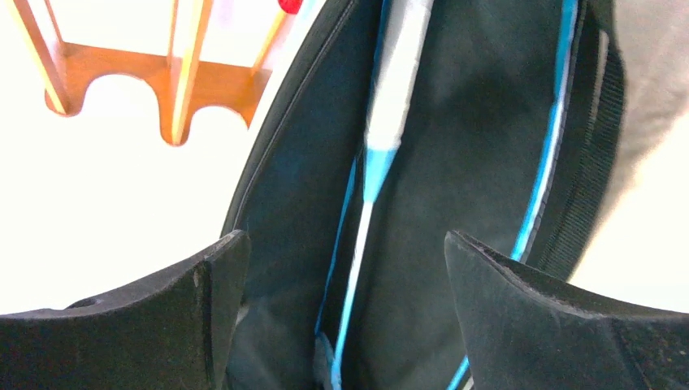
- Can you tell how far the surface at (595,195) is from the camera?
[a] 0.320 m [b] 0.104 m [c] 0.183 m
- [c]
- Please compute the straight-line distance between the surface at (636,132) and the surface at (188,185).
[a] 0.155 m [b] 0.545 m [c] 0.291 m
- [b]
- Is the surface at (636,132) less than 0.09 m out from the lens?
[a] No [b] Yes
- [a]
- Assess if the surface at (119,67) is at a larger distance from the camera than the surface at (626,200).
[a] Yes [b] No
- [a]
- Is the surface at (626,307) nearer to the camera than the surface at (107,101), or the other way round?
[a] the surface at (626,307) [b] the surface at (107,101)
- [a]
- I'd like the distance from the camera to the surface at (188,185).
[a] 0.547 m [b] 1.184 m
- [a]
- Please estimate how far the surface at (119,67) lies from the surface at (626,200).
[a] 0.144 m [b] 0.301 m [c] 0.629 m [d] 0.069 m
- [c]
